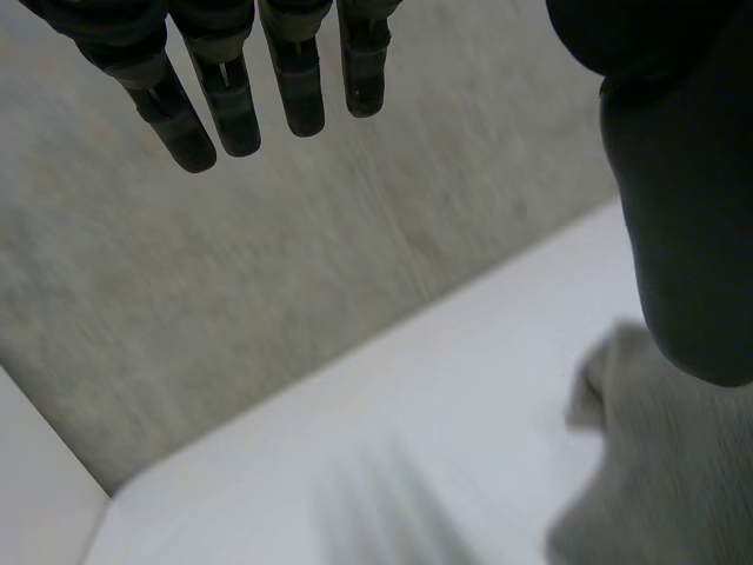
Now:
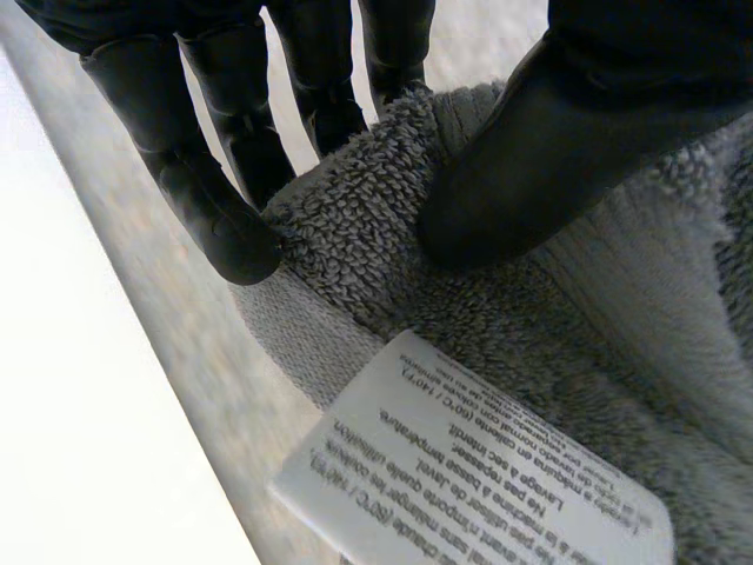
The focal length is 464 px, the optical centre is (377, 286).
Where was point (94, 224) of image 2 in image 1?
out of view
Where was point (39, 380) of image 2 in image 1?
out of view
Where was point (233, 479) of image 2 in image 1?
[27, 369]
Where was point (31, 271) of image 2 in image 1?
out of view
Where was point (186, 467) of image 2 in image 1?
out of view
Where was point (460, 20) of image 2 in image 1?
out of view
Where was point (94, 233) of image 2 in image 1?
out of view
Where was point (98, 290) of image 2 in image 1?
out of view
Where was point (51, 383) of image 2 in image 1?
out of view
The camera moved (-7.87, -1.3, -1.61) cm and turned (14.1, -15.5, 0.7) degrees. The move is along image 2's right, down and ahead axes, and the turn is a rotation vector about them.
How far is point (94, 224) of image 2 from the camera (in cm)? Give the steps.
In image 1: out of view, so can't triangulate
Estimated depth: about 71.9 cm
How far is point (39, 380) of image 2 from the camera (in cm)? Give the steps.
In image 1: out of view, so can't triangulate
Estimated depth: about 64.4 cm
